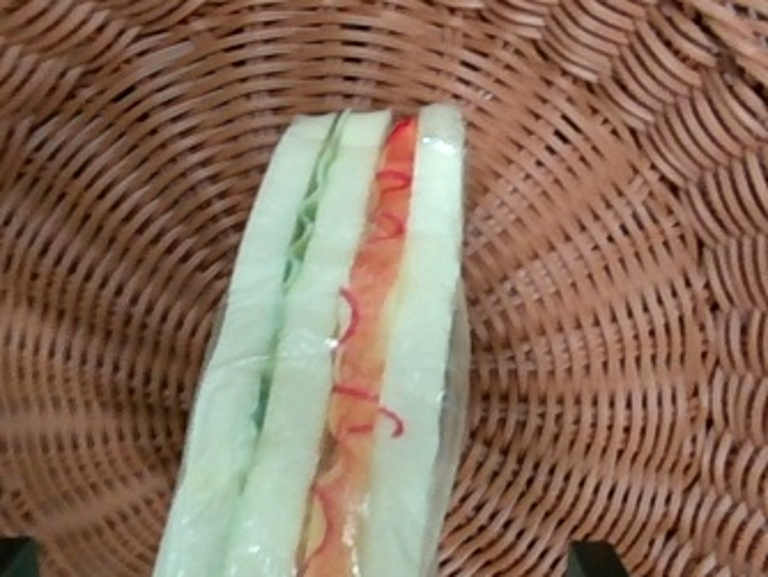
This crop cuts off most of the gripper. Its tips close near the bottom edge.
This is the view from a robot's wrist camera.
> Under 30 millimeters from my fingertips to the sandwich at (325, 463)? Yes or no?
yes
